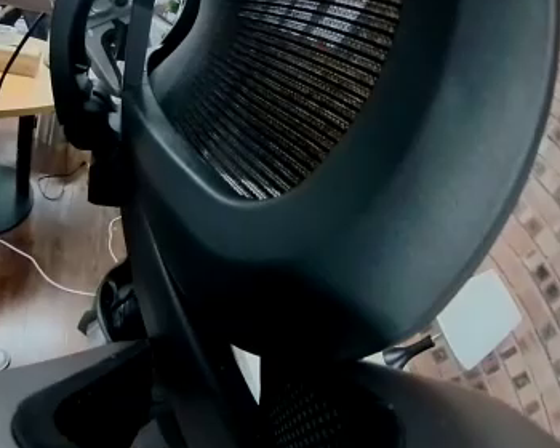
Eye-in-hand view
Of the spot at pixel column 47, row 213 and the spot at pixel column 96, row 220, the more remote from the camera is the spot at pixel column 96, row 220.
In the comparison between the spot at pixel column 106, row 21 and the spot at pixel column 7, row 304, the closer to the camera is the spot at pixel column 106, row 21.
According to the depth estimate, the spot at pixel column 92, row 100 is 23 cm from the camera.
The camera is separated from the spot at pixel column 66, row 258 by 83 cm.
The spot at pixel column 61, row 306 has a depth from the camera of 70 cm.
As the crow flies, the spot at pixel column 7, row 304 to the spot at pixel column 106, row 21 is 106 cm.
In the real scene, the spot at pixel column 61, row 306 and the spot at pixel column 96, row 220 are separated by 56 cm, point to point.
